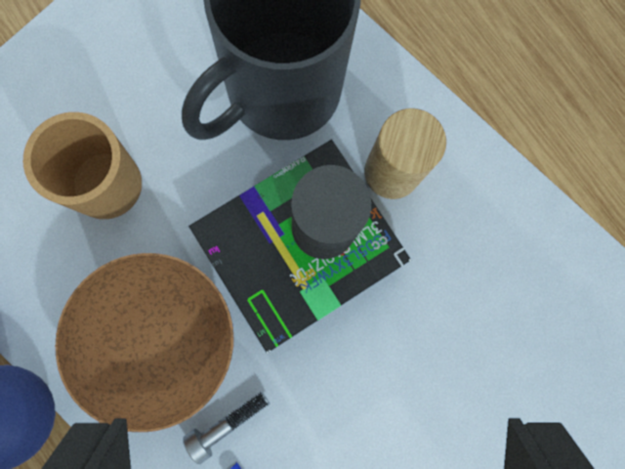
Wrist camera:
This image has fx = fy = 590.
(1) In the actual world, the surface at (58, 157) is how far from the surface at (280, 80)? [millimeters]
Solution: 148mm
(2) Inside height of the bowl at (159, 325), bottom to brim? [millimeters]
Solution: 38mm
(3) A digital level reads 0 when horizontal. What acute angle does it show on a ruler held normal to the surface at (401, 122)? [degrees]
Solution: 90 degrees
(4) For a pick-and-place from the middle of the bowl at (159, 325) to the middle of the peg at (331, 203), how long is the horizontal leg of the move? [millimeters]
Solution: 118mm
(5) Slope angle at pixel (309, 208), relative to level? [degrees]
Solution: 0 degrees
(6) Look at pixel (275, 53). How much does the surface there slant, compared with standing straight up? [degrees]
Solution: 90 degrees
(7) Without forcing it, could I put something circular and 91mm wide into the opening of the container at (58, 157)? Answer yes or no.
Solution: no
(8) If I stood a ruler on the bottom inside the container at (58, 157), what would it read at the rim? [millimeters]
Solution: 57mm
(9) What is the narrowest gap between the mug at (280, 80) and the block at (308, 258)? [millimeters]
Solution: 17mm
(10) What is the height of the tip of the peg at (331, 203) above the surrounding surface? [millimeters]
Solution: 67mm
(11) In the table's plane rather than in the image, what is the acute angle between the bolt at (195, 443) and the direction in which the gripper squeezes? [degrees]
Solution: 35 degrees
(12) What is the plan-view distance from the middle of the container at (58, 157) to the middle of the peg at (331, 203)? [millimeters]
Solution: 142mm
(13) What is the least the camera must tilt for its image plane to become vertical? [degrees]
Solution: 81 degrees
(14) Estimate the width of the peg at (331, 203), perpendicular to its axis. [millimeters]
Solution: 38mm
